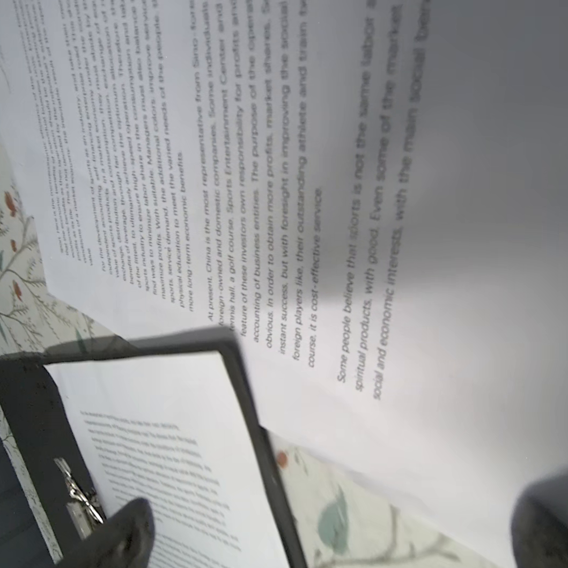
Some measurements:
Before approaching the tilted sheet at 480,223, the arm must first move 3.4 cm right and 6.8 cm up.
